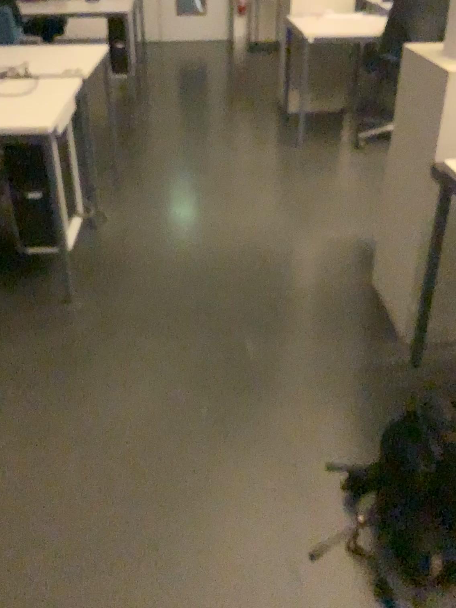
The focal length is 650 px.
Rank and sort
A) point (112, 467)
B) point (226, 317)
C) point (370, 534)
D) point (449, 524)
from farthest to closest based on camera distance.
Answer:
point (226, 317), point (112, 467), point (370, 534), point (449, 524)

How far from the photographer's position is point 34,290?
274cm

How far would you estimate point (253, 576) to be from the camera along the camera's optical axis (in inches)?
62.0

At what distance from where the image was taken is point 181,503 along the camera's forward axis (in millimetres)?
1752

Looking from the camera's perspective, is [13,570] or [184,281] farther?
[184,281]

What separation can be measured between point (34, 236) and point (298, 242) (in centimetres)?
124

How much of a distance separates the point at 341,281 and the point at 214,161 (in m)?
1.72

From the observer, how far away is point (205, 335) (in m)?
2.47

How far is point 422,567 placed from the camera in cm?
157

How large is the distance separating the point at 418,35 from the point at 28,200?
8.79ft

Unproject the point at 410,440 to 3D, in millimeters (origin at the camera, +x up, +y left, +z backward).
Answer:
(-334, -445, -1624)

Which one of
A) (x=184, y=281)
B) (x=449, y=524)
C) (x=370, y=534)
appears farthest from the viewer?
(x=184, y=281)

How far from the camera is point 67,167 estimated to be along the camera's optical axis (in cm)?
287

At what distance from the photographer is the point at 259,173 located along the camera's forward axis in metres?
4.00

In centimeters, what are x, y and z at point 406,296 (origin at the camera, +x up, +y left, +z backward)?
(3, -66, -244)

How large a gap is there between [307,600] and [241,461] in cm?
45

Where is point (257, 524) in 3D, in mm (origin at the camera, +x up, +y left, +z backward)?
(-567, -74, -1699)

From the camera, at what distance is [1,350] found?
2371 millimetres

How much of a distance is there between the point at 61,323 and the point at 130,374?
1.49 feet

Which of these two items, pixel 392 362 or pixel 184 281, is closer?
pixel 392 362

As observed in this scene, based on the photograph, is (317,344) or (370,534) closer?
(370,534)

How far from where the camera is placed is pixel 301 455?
6.29 ft

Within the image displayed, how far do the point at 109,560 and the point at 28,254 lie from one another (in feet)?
5.57
